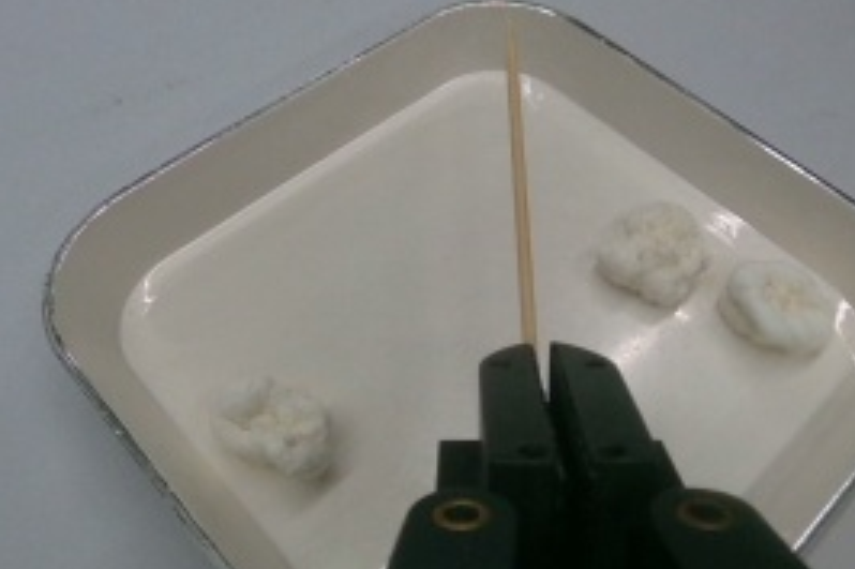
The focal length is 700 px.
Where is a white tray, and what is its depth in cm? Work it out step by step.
Pixel: (297, 258)
Edge pixels: (190, 517), (805, 174)
Apparent size = √((805 − 190)² + (517 − 174)²) = 704 px
Actual size ≈ 15.1 cm
Distance = focal length × actual size ÷ apparent size = 700 × 15.1 ÷ 704 = 15.0 cm
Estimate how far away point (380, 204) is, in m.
0.175
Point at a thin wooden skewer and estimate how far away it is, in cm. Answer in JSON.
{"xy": [512, 59], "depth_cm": 19.2}
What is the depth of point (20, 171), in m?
0.180
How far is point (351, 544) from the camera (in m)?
0.134
